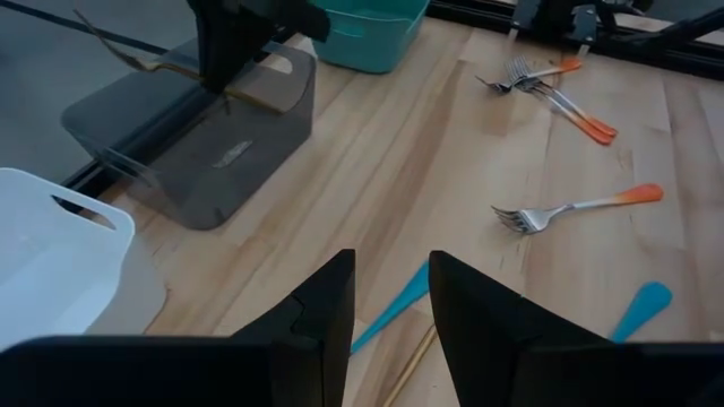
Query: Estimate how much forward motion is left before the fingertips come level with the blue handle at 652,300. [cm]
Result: Something like 15.7 centimeters.
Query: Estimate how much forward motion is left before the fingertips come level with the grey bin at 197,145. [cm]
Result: Something like 29.2 centimeters.
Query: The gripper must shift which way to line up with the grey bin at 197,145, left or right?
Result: Left, judging by the image.
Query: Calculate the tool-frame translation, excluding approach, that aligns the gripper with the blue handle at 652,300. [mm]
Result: It's 224 millimeters right and 118 millimeters down in the gripper's frame.
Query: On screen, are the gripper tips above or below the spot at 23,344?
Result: The gripper tips appear above the spot at 23,344 in the photo.
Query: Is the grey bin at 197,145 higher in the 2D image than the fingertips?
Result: Yes.
